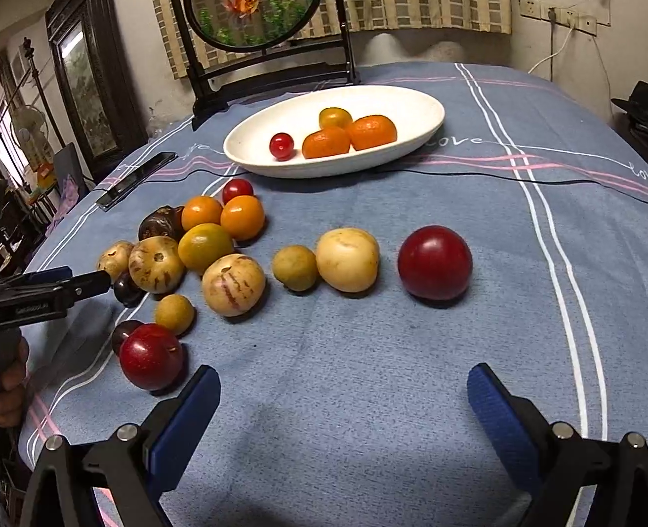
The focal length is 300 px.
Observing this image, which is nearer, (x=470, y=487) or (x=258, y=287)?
(x=470, y=487)

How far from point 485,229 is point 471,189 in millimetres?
49

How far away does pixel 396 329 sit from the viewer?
5.92 inches

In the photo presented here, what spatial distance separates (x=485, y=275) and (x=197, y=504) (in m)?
0.20

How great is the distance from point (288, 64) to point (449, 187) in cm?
119.8

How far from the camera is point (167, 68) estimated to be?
3.880 ft

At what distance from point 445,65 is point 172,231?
0.64 m

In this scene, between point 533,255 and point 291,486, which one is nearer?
point 291,486

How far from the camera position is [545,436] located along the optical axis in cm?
5.4

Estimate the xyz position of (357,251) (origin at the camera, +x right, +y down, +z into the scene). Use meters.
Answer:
(0.018, -0.006, 0.158)

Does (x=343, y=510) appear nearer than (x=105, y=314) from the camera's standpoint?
Yes

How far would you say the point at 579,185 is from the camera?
0.19 metres

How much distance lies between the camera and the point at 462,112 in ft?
1.08

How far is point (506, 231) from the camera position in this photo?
0.594 ft

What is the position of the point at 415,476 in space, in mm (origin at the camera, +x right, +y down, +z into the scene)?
(36, 86, 97)

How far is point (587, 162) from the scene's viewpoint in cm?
20.8

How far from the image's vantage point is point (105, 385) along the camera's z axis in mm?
161

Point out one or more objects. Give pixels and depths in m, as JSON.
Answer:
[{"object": "blue-clothed bench", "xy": [349, 404], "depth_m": 0.129}, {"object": "large red plum", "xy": [435, 262], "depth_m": 0.140}, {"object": "white oval dish", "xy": [250, 137], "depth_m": 0.368}]
